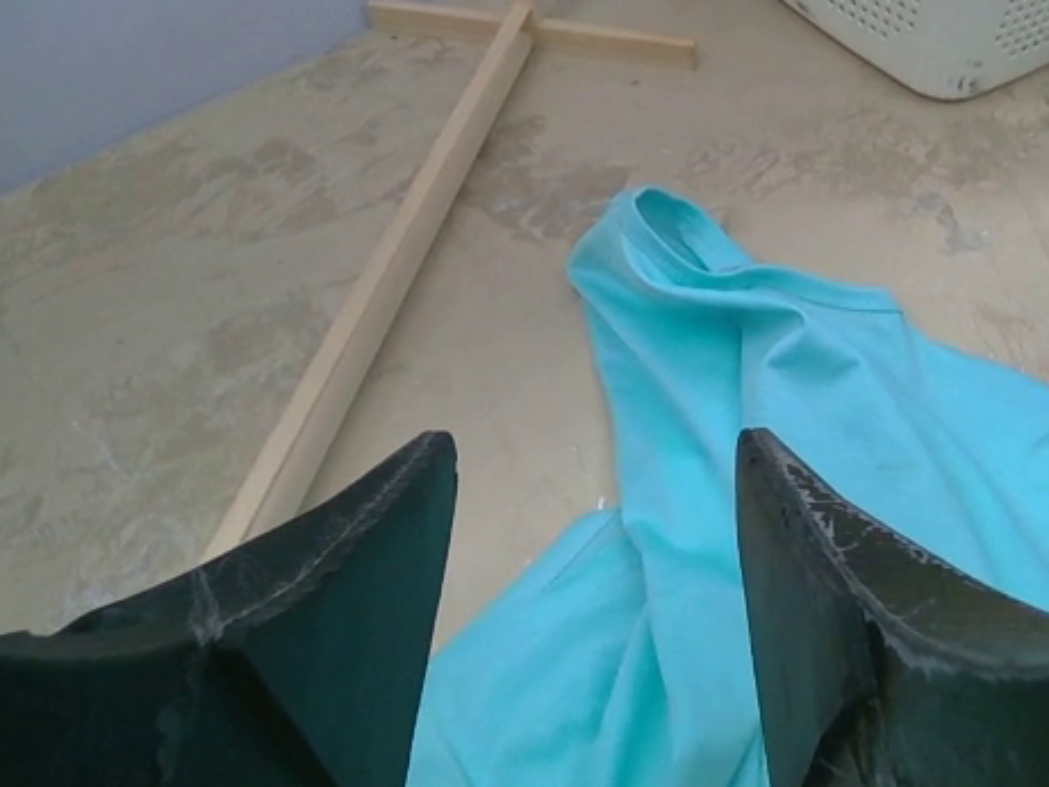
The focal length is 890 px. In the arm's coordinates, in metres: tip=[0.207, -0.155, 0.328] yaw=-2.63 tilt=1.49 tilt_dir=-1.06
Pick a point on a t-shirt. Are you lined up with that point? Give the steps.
T-shirt: at (813, 406)
Spot straight below the gripper: (650, 767)
Error right in the image ≈ 0.081 m
Error up in the image ≈ 0.149 m
Image right, in the arm's axes = (cos(yaw), sin(yaw)) = (cos(-2.63), sin(-2.63)) = (-0.872, -0.490)
Image up, in the arm's axes = (-sin(yaw), cos(yaw)) = (0.490, -0.872)
Move = error right × image right + error up × image up = 0.081 × (-0.872, -0.490) + 0.149 × (0.490, -0.872) = (0.002, -0.170) m
Target = tip + move = (0.207, -0.155) + (0.002, -0.170) = (0.209, -0.325) m
Distance to move = √(0.002² + (-0.170)²) = 0.170 m
Lined up (within 0.02 m)? 0.170 ≥ 0.02, so no
